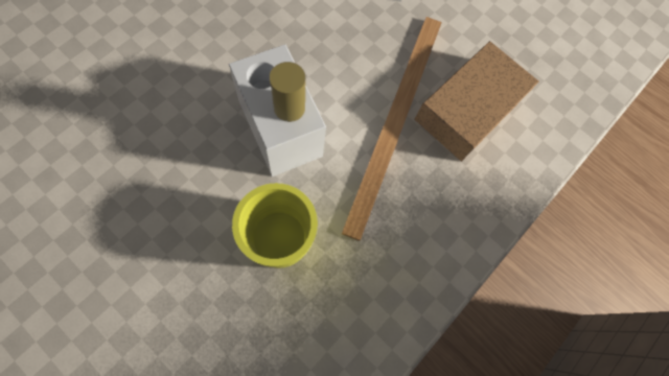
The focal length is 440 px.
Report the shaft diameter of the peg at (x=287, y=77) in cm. 1.9
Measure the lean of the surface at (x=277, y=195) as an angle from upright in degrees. 4
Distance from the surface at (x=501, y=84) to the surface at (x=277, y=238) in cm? 18.5
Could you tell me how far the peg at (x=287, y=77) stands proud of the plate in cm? 3.4
